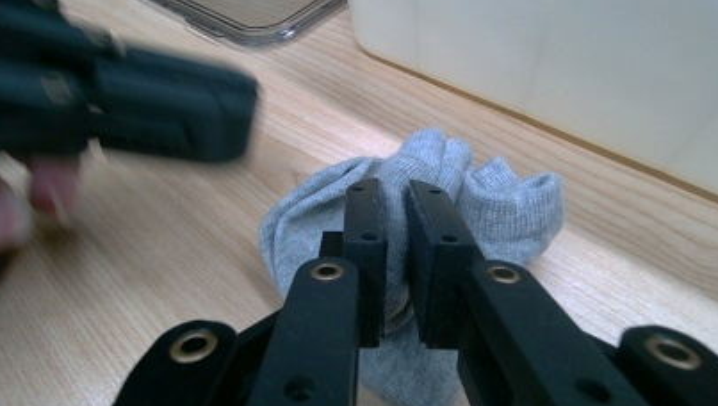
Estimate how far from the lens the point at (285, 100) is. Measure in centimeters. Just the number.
20.2

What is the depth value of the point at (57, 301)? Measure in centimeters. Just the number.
14.4

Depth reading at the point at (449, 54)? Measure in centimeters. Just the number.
17.3

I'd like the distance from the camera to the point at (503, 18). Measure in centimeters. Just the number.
14.4

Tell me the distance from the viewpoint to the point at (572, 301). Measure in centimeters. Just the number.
12.7

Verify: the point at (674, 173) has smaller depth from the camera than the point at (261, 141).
Yes.

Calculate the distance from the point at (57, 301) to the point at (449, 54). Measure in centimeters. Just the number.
18.8

